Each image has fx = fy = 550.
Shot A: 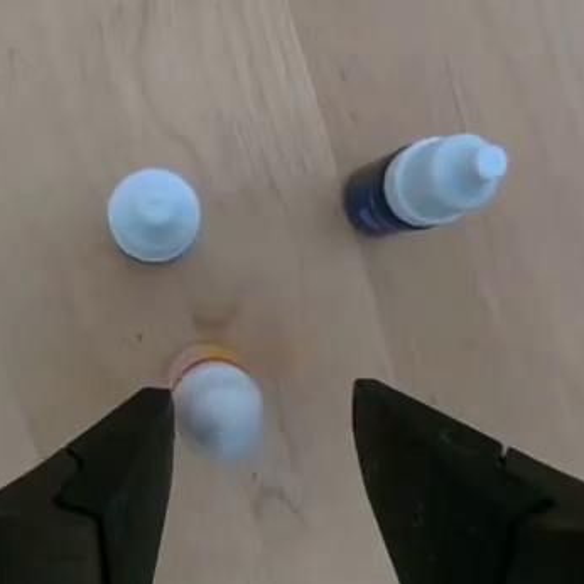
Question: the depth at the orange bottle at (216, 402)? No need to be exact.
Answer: 4 in

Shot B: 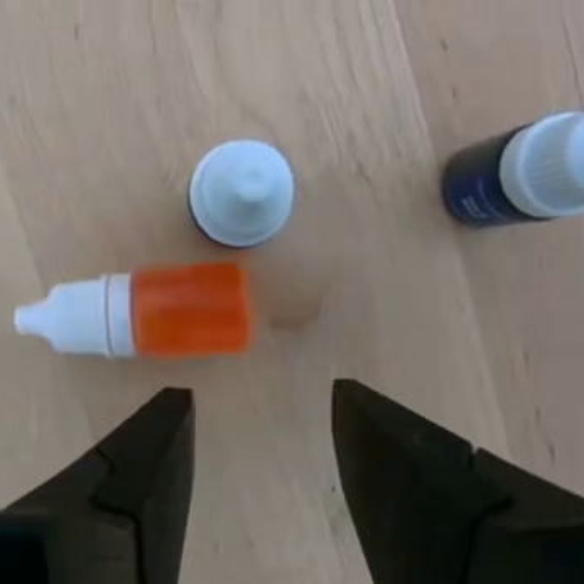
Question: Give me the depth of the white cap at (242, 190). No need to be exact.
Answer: 3 in

